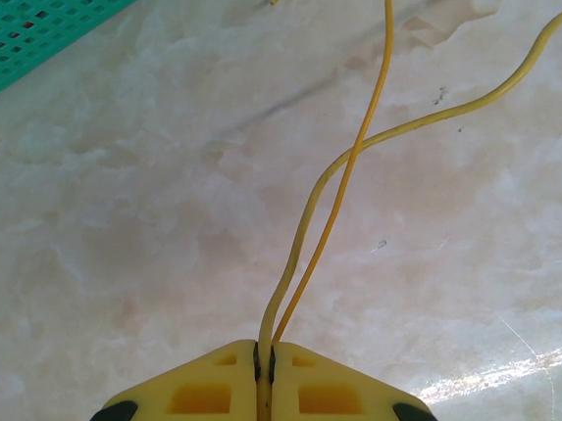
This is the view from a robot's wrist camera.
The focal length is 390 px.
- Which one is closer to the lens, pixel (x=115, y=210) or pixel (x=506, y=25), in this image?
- Pixel (x=506, y=25)
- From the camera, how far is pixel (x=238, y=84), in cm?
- Around 23.1 cm
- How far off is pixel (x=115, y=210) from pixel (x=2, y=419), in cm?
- Around 17.2 cm
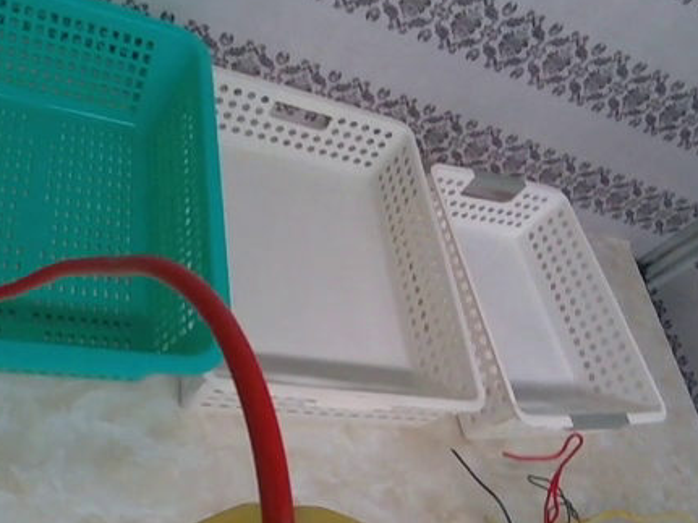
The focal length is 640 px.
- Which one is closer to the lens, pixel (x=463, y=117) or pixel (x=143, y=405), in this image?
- Pixel (x=143, y=405)
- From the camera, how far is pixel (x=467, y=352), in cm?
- Around 57.5 cm
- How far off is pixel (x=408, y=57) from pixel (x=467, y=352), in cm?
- Around 30.9 cm
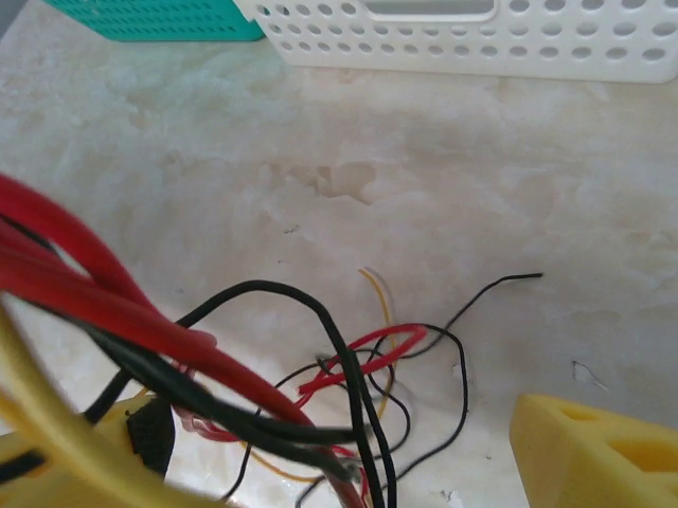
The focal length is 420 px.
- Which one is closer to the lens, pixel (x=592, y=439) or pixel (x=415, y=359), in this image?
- Pixel (x=592, y=439)
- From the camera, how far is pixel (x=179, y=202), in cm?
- Around 29.7 cm
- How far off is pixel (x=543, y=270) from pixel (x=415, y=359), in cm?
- Around 7.5 cm
